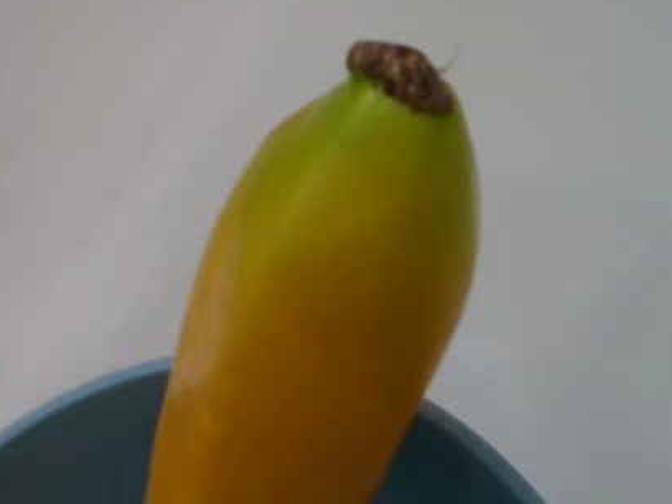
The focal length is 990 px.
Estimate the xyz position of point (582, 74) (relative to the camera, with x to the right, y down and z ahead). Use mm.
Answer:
(95, -68, 380)

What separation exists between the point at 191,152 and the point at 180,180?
0.052 ft

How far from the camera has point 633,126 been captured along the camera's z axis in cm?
35.7

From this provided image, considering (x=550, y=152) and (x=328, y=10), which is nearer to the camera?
(x=550, y=152)

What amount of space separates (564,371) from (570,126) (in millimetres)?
105

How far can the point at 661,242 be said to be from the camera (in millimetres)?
324

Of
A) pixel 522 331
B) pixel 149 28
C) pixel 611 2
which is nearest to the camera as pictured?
pixel 522 331

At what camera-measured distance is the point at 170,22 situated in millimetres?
480

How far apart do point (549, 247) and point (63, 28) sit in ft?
0.952

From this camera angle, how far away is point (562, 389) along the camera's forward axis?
301mm

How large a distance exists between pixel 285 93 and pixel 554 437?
0.199m

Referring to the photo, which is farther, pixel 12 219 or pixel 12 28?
pixel 12 28

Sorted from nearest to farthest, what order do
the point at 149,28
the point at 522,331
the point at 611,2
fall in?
the point at 522,331, the point at 611,2, the point at 149,28

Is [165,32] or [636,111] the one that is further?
[165,32]

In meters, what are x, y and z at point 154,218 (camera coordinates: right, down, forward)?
(-0.072, -0.013, 0.399)

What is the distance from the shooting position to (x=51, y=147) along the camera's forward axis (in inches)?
17.58

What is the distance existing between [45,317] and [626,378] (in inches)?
8.42

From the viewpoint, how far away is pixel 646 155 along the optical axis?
13.66 inches

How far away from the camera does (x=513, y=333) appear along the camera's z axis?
31.8 centimetres

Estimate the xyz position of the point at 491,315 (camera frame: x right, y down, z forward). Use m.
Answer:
(0.051, 0.021, 0.324)

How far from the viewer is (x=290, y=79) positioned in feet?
1.404

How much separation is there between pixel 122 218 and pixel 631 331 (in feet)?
0.675

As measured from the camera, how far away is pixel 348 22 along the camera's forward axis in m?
0.442
